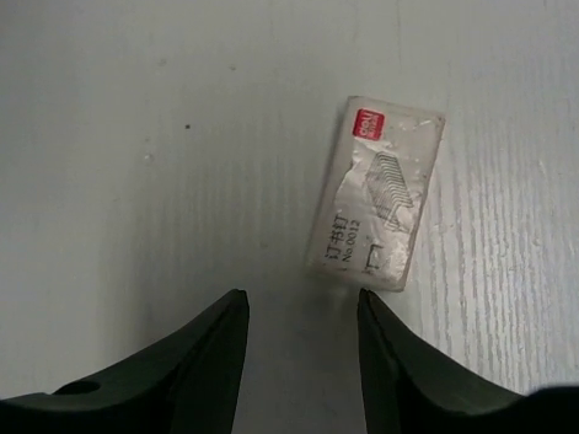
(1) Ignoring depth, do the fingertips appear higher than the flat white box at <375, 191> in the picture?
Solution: No.
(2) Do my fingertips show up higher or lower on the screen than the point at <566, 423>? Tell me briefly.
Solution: The fingertips are higher in the picture.
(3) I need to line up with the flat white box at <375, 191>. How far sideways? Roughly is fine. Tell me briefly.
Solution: About 2 centimeters right.
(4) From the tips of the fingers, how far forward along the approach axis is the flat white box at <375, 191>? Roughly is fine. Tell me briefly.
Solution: Roughly 2 centimeters.
